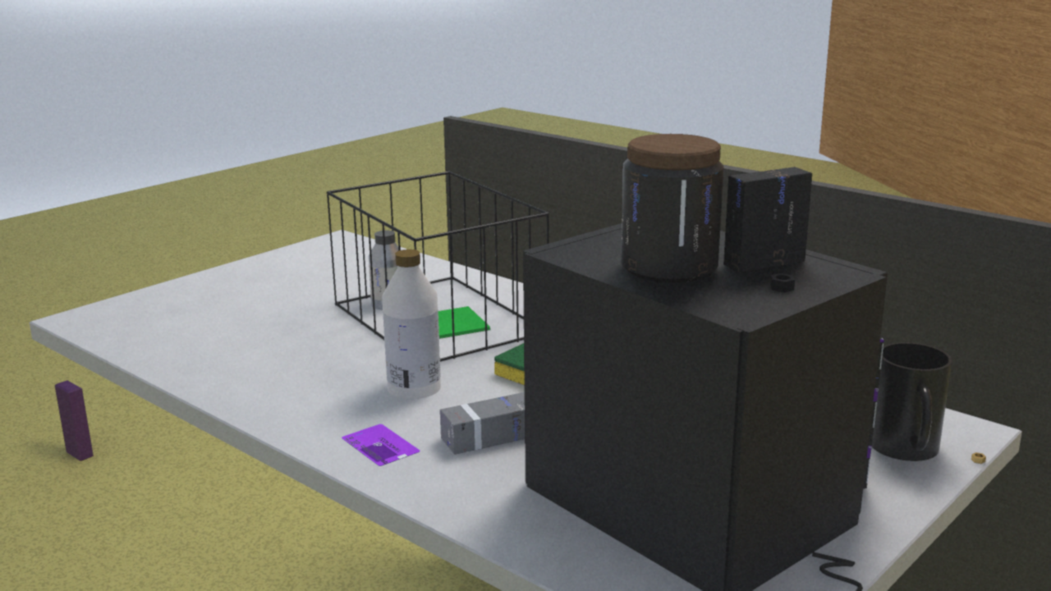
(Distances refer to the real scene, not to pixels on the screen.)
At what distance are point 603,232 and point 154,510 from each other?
198.7cm

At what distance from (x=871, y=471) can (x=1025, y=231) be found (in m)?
0.50

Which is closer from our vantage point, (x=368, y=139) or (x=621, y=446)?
(x=621, y=446)

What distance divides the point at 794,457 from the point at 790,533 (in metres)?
0.08

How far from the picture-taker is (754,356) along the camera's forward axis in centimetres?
89.3

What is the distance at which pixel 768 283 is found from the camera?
38.79 inches

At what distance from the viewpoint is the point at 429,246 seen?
4.68m

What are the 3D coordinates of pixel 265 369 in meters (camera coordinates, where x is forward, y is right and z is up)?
(1.445, -0.340, -0.097)

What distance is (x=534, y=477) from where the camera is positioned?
3.763 feet

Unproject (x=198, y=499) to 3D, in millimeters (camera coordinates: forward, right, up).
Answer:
(2785, -825, -515)

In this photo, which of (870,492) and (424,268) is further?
(424,268)

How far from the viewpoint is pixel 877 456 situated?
1214mm

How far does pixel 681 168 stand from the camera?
3.116ft

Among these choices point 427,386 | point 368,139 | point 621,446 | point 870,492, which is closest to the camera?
point 621,446

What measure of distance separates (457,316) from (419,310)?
28.0 centimetres

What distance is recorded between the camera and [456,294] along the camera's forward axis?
5.580 feet

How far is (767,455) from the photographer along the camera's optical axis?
3.100ft
